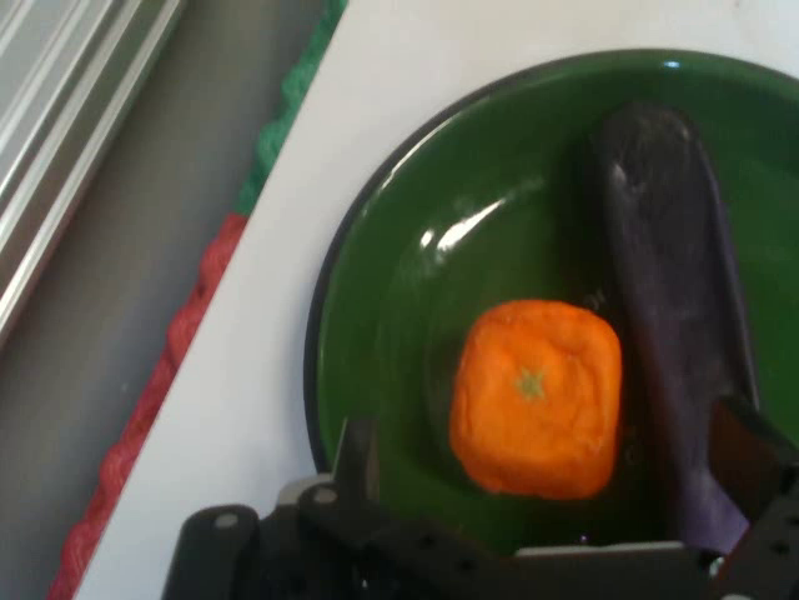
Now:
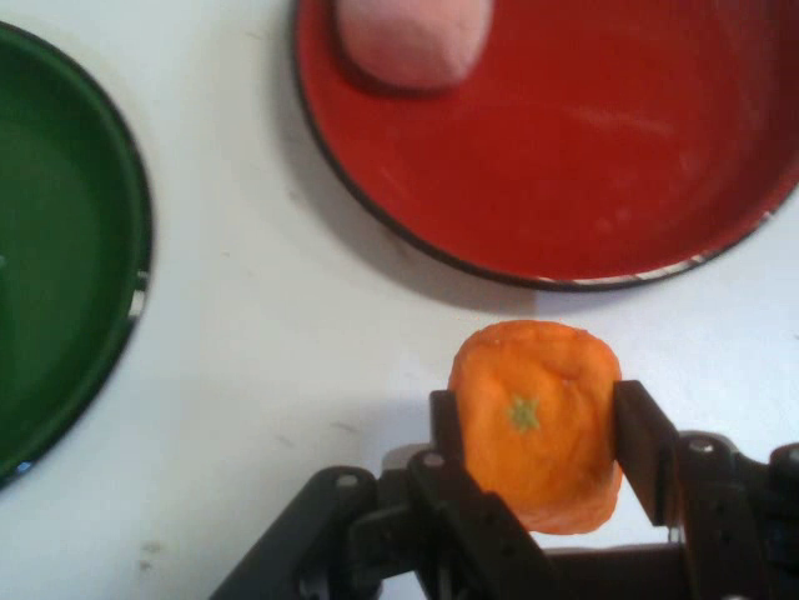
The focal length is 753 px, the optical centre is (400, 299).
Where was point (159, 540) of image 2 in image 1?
out of view
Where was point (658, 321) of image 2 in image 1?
out of view
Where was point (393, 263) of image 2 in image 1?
out of view
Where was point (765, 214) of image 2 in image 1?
out of view
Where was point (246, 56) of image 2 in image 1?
out of view
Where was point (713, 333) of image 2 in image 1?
out of view
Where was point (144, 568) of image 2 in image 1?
out of view
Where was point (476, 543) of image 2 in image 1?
on the gripper
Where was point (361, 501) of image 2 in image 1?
on the gripper
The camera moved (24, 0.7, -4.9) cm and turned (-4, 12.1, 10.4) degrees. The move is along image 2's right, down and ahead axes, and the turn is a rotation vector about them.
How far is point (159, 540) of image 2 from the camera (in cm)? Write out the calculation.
Match in image 1: out of view, so can't triangulate
Depth by eye ≈ 30.3 cm
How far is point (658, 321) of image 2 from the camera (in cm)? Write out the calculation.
Match in image 1: out of view, so can't triangulate
Depth by eye ≈ 33.7 cm
